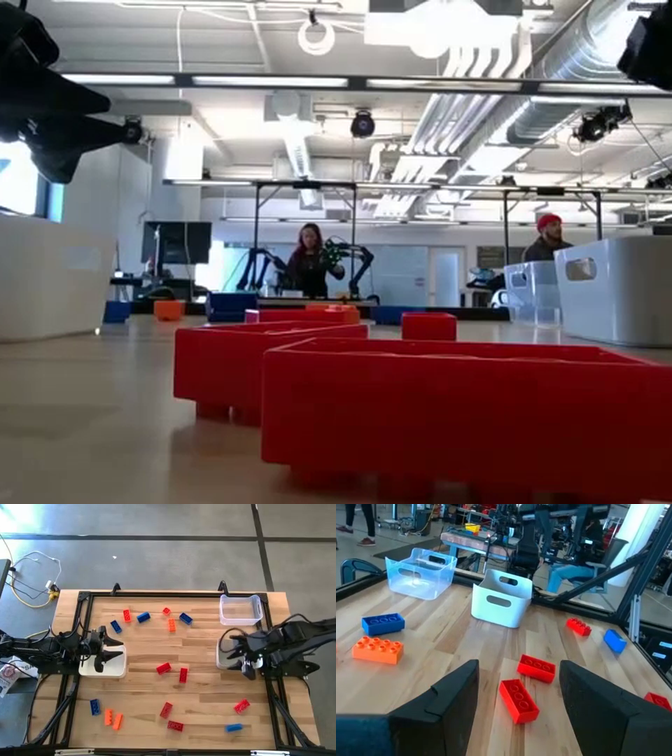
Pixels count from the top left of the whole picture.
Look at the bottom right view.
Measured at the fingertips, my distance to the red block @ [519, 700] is 216 mm.
